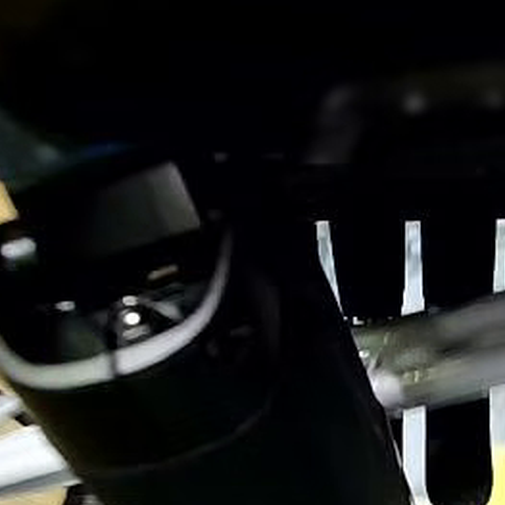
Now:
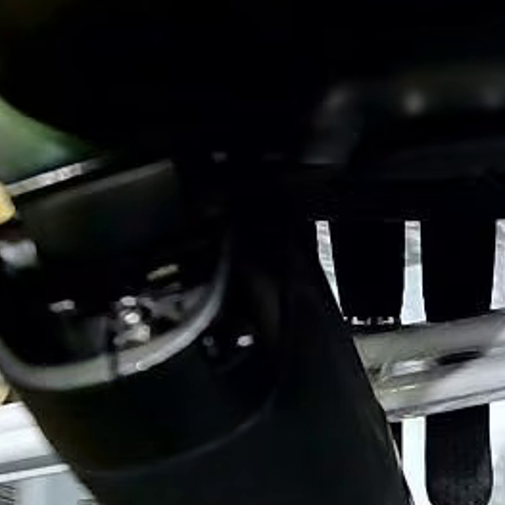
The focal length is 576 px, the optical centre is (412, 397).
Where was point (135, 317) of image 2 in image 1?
on the gripper
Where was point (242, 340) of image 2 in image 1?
on the gripper
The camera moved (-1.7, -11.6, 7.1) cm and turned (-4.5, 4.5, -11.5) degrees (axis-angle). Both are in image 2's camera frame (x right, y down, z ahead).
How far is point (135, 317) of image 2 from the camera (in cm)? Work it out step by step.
Same point in image 1: it moves with the camera, so can't triangulate
Depth by eye ≈ 5.2 cm
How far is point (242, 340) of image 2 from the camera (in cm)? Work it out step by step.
Same point in image 1: it moves with the camera, so can't triangulate
Depth by eye ≈ 5.3 cm
